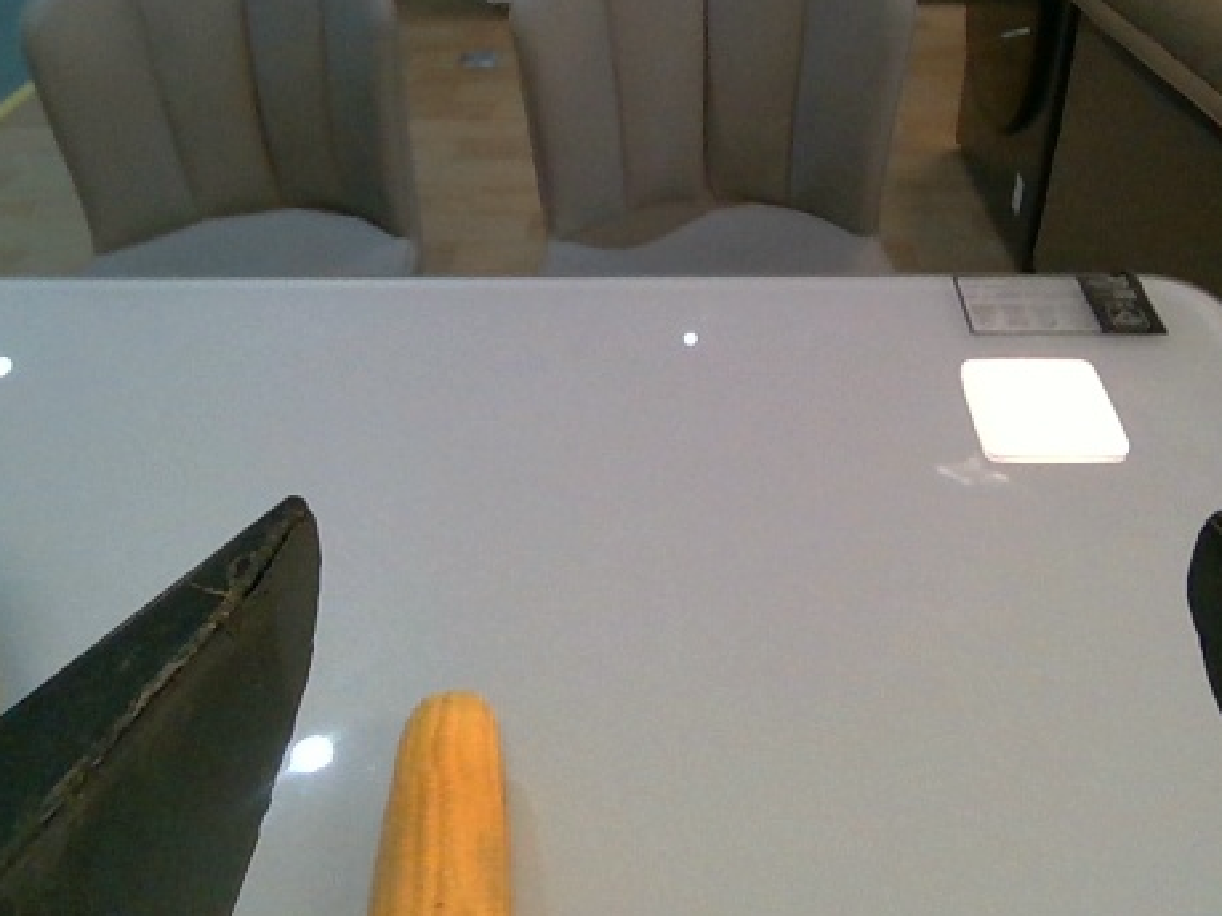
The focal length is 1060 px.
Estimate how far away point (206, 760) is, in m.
0.079
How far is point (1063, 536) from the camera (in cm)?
58.8
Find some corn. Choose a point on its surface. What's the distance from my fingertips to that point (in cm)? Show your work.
Where the fingertips would meet: pixel (749, 543), depth ≈ 10.0 cm
Corn: pixel (443, 864), depth ≈ 37.2 cm
Forward = object depth - fingertip depth = 37.2 - 10.0 = 27.2 cm
Right of the fingertips ≈ -8.6 cm
Down from the fingertips ≈ 17.5 cm
Total distance = √(forward² + right² + down²) = √(27.2² + (-8.6)² + 17.5²) = 33.5 cm
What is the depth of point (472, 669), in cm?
51.0
